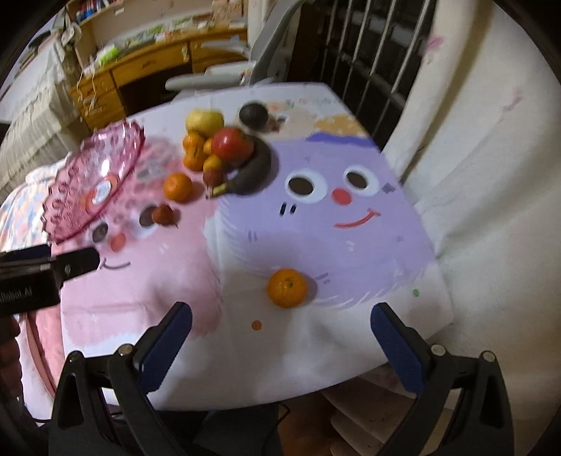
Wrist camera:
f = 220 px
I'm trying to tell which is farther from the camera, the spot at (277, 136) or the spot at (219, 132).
The spot at (277, 136).

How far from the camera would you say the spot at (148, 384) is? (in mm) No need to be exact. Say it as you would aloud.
Sixty-three millimetres.

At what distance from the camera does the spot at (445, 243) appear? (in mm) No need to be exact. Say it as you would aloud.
Two hundred seventy-one millimetres.

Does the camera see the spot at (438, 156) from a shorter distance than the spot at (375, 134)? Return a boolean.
True

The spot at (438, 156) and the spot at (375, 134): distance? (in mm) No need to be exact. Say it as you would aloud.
Three hundred fifty-one millimetres.

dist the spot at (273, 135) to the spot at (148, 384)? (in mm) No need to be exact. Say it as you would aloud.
Four hundred thirteen millimetres.

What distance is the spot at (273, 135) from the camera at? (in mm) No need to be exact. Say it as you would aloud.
Three hundred seventy-eight millimetres.

